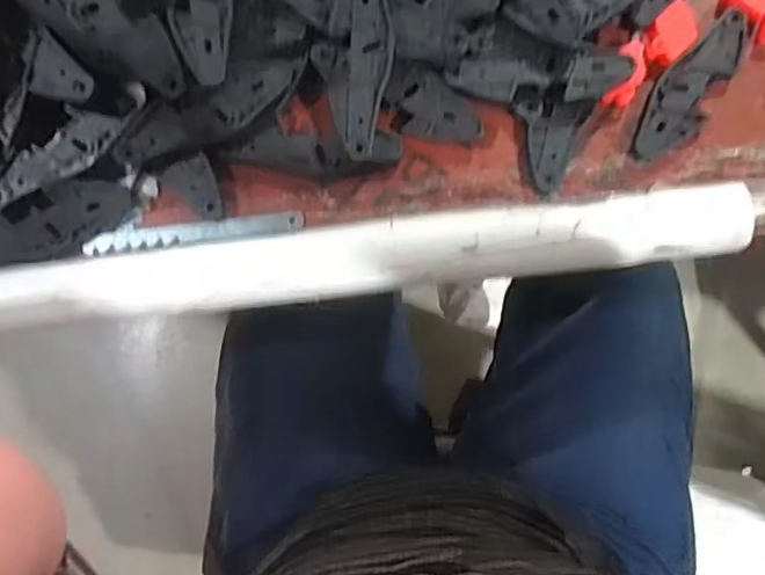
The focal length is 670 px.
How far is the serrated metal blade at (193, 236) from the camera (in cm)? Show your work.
Edges: (84, 245), (304, 217)
True size: about 15.1 cm
Size in pixels = sqrt((304 - 84)^2 + (245 - 217)^2) = 222 px
Distance from the camera = focal length * true size / size in pixels = 670 * 15.1 / 222 = 45.6 cm
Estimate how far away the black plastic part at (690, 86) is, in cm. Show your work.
Edges: (739, 10), (640, 159)
True size: about 12.4 cm
Size in pixels = sqrt((739 - 640)^2 + (159 - 10)^2) = 179 px
Distance from the camera = focal length * true size / size in pixels = 670 * 12.4 / 179 = 46.4 cm
